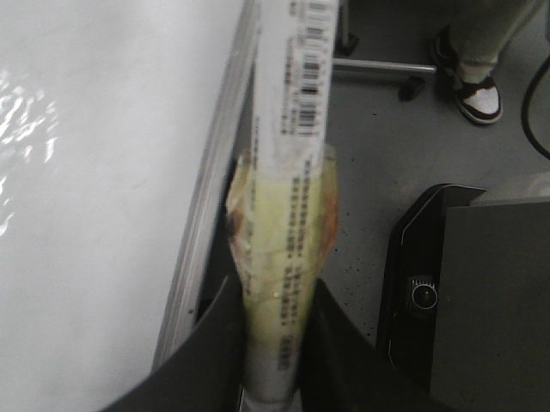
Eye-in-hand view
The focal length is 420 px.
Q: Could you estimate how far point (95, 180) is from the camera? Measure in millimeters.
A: about 226mm
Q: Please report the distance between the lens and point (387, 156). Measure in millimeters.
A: about 1105mm
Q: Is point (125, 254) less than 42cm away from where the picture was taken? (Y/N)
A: Y
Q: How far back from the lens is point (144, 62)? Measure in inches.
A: about 9.7in
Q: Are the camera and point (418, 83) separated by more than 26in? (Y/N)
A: Y
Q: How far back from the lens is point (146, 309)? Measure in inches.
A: about 9.5in
